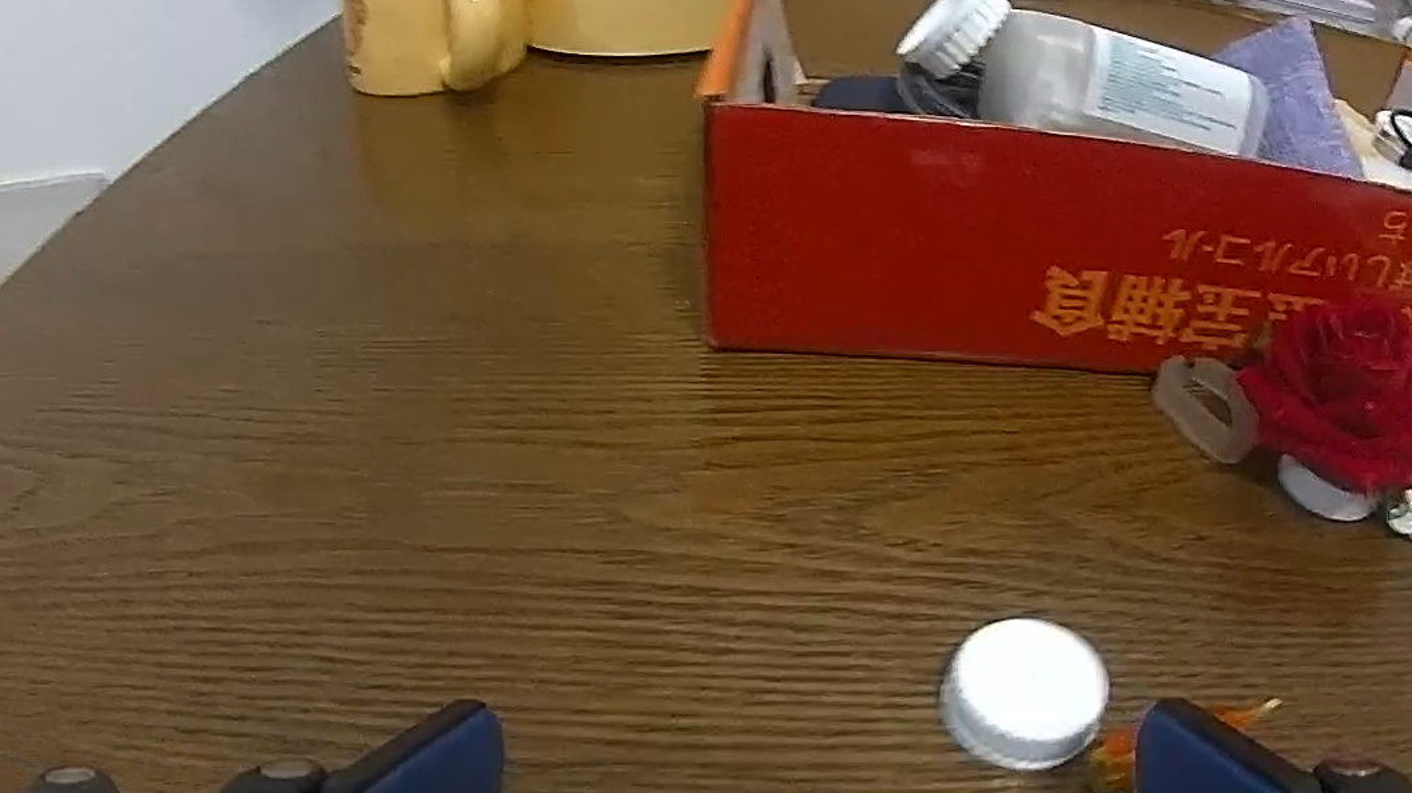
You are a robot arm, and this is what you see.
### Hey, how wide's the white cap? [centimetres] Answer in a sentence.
A gripper closing on the white cap needs an opening of about 3.1 centimetres.

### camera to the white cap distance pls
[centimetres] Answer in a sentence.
The white cap has a depth from the camera of 17.4 centimetres.

